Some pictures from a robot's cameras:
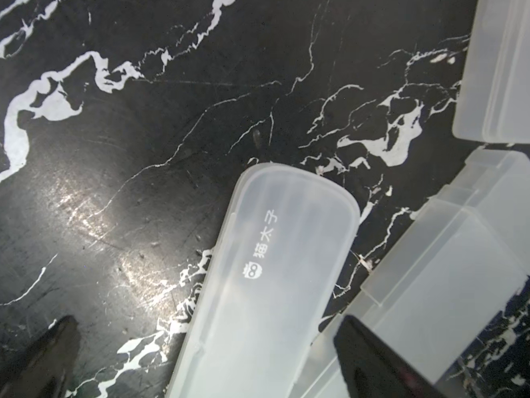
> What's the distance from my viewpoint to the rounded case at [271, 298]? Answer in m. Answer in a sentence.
From the lens, the rounded case at [271, 298] is about 0.164 m away.
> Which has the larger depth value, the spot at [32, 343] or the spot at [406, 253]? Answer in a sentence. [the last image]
Between the spot at [32, 343] and the spot at [406, 253], the more distant from the lens is the spot at [406, 253].
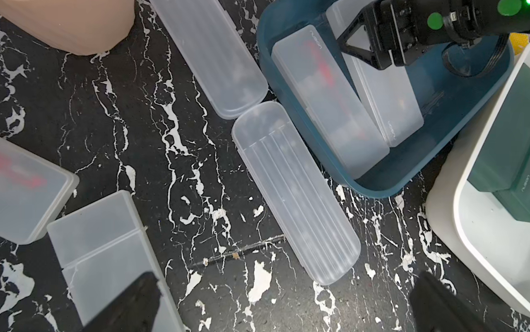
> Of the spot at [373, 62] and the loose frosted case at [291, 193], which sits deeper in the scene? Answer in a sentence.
Of the two, the spot at [373, 62] and the loose frosted case at [291, 193], the farther is the loose frosted case at [291, 193].
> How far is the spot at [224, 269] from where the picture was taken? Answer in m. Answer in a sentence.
The spot at [224, 269] sits 0.335 m from the camera.
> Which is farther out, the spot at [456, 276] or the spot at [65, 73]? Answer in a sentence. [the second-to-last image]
In terms of distance to the camera, between the spot at [456, 276] and the spot at [65, 73] the larger belongs to the spot at [456, 276].
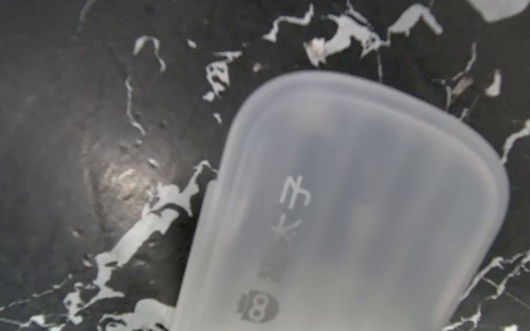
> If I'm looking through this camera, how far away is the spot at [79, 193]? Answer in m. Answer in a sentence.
The range from the camera to the spot at [79, 193] is 0.089 m.
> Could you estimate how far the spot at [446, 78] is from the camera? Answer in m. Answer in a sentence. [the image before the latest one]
The camera depth at the spot at [446, 78] is 0.412 m.
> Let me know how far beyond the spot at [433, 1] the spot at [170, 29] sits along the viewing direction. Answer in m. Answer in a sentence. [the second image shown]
The depth of the spot at [170, 29] exceeds that of the spot at [433, 1] by 0.106 m.
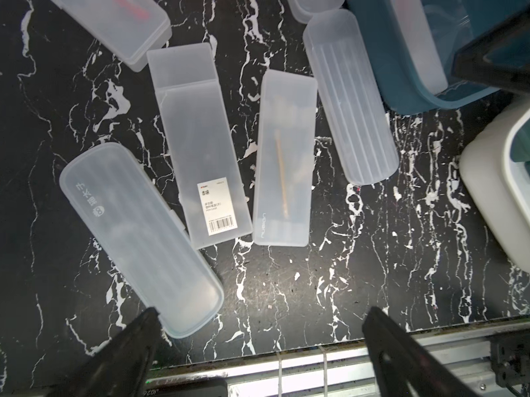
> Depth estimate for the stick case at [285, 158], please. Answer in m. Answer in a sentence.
From where the picture was taken, the stick case at [285, 158] is about 0.283 m away.
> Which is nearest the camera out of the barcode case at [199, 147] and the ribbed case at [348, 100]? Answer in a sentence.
Of the barcode case at [199, 147] and the ribbed case at [348, 100], the lower depth value goes to the barcode case.
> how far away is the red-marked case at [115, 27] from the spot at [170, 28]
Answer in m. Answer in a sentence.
The spot at [170, 28] and the red-marked case at [115, 27] are 0.056 m apart.
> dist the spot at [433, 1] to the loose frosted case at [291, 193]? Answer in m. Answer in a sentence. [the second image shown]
A string stretched from the spot at [433, 1] to the loose frosted case at [291, 193] would measure 0.241 m.
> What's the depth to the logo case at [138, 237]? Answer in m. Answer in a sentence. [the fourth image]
Along the camera's viewing axis, the logo case at [138, 237] is 0.249 m out.
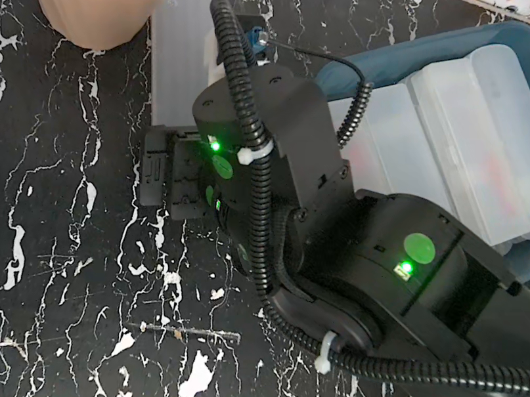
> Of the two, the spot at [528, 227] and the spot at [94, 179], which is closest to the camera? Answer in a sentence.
When the spot at [528, 227] and the spot at [94, 179] are compared by distance to the camera, the closer is the spot at [94, 179].
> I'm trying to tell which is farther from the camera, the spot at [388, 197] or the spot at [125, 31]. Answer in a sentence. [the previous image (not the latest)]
Measured from the camera, the farther of the spot at [388, 197] and the spot at [125, 31] is the spot at [388, 197].
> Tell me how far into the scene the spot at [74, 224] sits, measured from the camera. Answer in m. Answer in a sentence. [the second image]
From the lens, the spot at [74, 224] is about 0.292 m away.
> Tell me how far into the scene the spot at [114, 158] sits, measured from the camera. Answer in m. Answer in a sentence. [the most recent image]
The camera is separated from the spot at [114, 158] by 0.399 m.
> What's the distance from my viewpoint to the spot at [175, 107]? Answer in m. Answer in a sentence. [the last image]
The range from the camera to the spot at [175, 107] is 0.425 m.
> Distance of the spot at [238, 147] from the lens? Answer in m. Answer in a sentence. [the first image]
The spot at [238, 147] sits 0.150 m from the camera.
